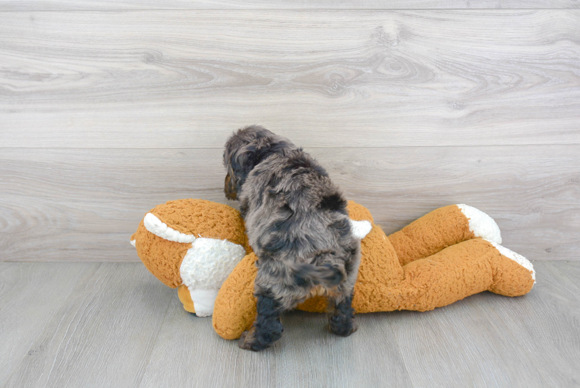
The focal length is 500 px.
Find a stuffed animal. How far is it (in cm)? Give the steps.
Pixel: (383, 271)
Edge pixels: (140, 256), (531, 265)
Apparent span = √((531 - 140)² + (265 - 256)²) = 391 px
Physical span ≈ 66.8 cm
Distance = focal length · physical span / apparent span = 500 · 66.8 / 391 = 85.4 cm
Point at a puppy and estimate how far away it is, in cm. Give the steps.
Pixel: (291, 232)
Edge pixels: (261, 127), (332, 332)
Apparent span = √((332 - 261)² + (332 - 127)²) = 217 px
Physical span ≈ 32.6 cm
Distance = focal length · physical span / apparent span = 500 · 32.6 / 217 = 75.1 cm
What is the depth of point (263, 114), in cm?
95.3
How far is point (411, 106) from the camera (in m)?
0.954
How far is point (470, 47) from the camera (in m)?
0.933
